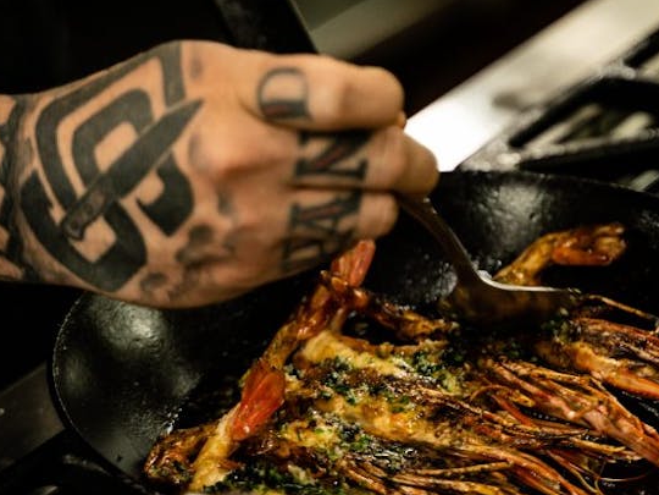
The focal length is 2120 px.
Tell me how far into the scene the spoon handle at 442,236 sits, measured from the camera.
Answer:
Approximately 82.8 centimetres
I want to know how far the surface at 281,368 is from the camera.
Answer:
Approximately 88.8 centimetres
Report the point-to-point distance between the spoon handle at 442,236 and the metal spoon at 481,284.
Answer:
Approximately 5.8 centimetres
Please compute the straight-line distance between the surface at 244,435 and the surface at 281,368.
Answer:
Approximately 4.8 centimetres
